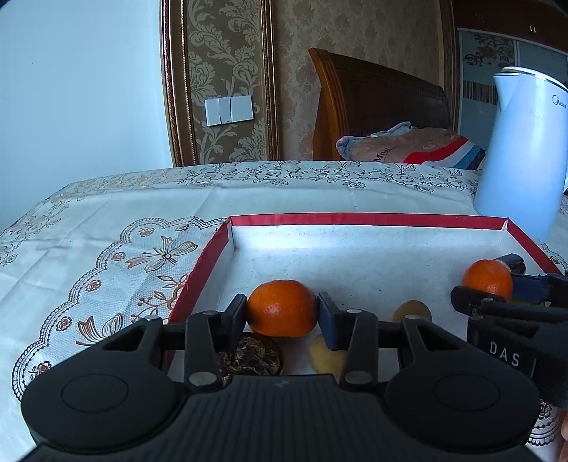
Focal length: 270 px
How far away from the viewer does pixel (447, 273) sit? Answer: 20.5 centimetres
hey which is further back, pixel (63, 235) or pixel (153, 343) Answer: Pixel (63, 235)
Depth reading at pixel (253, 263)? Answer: 23.5 centimetres
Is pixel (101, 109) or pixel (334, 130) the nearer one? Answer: Pixel (101, 109)
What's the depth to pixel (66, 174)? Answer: 63.6 centimetres
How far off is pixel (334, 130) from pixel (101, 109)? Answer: 88.5 centimetres
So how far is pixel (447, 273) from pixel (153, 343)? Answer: 23.2 centimetres
